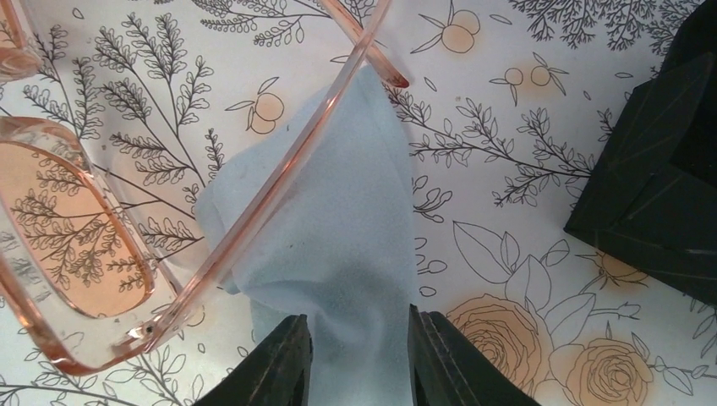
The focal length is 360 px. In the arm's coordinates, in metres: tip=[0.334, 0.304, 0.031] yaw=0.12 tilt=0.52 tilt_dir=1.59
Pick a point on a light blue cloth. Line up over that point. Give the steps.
Light blue cloth: at (327, 268)
Going straight down, the gripper lands at: (365, 321)
Offset right in the image ≈ -0.011 m
Offset up in the image ≈ 0.015 m
Image right, in the arm's axes = (cos(yaw), sin(yaw)) = (cos(0.12), sin(0.12)) = (0.993, 0.120)
Image up, in the arm's axes = (-sin(yaw), cos(yaw)) = (-0.120, 0.993)
Move = offset right · image right + offset up · image up = -0.011 · (0.993, 0.120) + 0.015 · (-0.120, 0.993) = (-0.013, 0.014) m
Goal = tip + move = (0.334, 0.304) + (-0.013, 0.014) = (0.321, 0.318) m
Distance to move = √((-0.013)² + 0.014²) = 0.019 m
Lined up before the move (within 0.02 m)? 0.019 < 0.02, so yes
